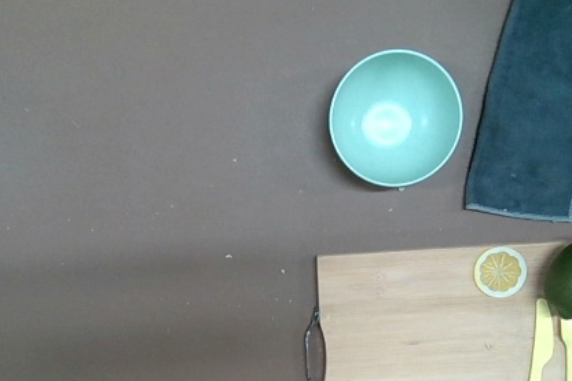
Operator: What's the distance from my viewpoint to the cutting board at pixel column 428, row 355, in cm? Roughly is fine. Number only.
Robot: 62
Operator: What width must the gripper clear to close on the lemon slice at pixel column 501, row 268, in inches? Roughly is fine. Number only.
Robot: 2
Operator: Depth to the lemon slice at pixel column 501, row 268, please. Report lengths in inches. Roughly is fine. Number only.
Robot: 23
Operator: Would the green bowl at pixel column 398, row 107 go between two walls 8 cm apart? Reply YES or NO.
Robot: NO
